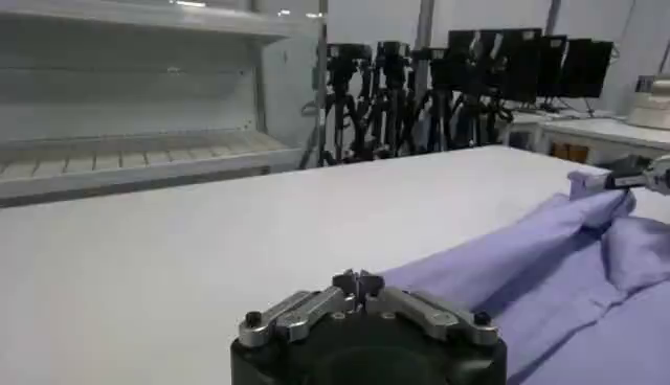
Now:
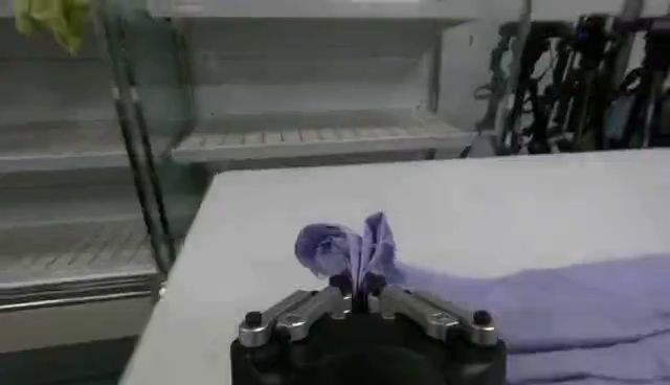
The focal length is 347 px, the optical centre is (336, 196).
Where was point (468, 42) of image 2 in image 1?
[283, 59]
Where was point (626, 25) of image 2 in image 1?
[416, 53]
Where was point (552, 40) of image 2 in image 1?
[358, 61]
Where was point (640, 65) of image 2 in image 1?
[430, 87]
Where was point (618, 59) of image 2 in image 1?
[415, 81]
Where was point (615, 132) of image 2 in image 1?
[422, 144]
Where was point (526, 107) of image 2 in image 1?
[345, 122]
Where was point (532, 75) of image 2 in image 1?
[347, 93]
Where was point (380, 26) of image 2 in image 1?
[191, 41]
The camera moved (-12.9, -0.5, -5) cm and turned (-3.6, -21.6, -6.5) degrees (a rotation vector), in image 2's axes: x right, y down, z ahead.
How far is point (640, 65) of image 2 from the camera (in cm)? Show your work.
Same point in image 1: (430, 87)
Lens distortion: small
With the camera's turn undone = (430, 87) rotated by (3.6, 21.6, 6.5) degrees = (617, 58)
Shift in x = 617 - 640 = -23 px
Pixels from centre = 617 - 336 = 281 px
Depth = (focal length × move right - pixels from centre × move ahead) / shift = (347 × (-12.9) - 281 × (-5)) / (-23) = (-4476.3 - (-1405)) / (-23) = -3071.3 / (-23) = 133.5 cm
